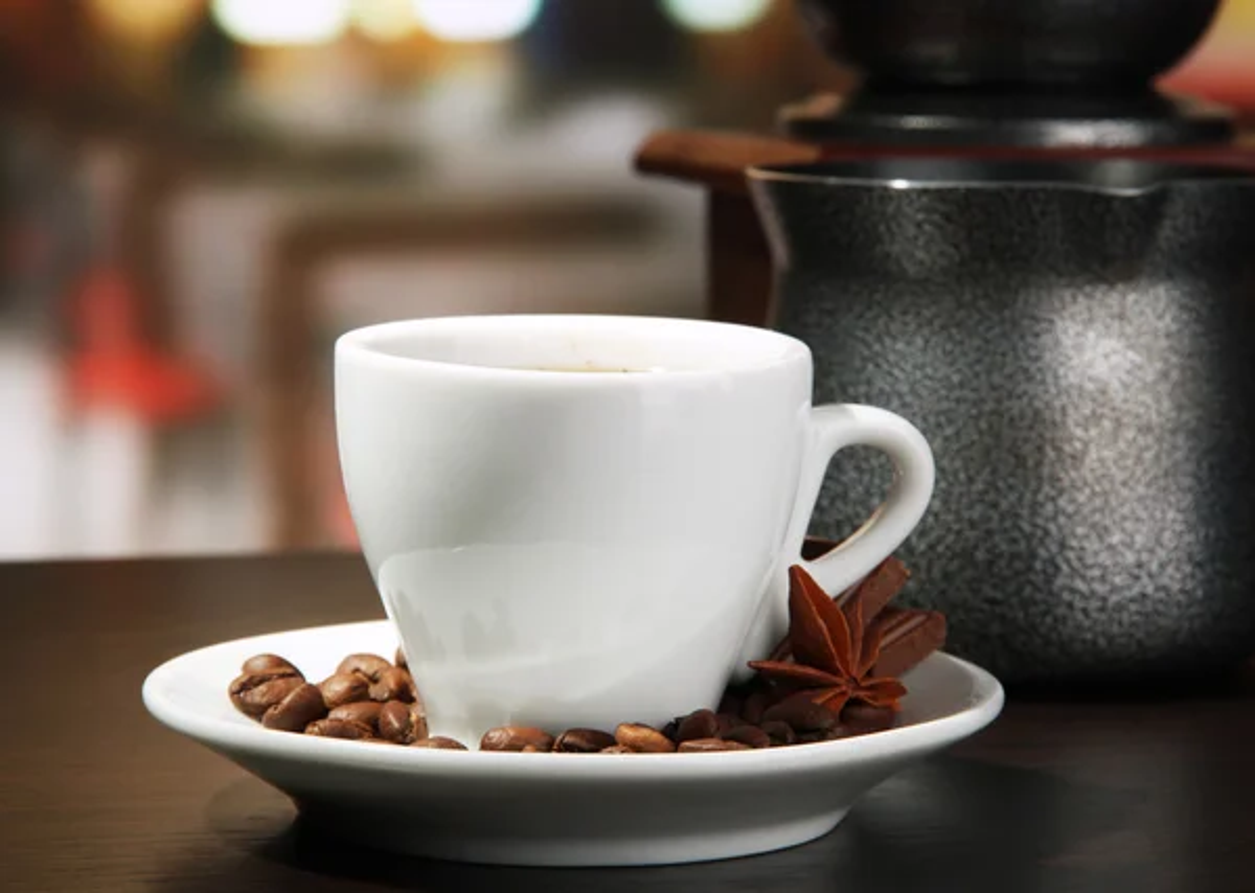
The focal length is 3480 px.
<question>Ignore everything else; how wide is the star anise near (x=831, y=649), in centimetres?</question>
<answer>Maybe 2.7 cm.</answer>
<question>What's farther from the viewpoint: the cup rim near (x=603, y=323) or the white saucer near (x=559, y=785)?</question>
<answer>The cup rim lies farther out.</answer>
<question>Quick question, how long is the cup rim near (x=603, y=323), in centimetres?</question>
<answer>It's about 7.7 cm long.</answer>
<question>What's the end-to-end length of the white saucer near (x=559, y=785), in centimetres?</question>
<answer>It's about 12.7 cm long.</answer>
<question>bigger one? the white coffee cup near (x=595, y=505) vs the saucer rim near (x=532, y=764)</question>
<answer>Probably the saucer rim.</answer>
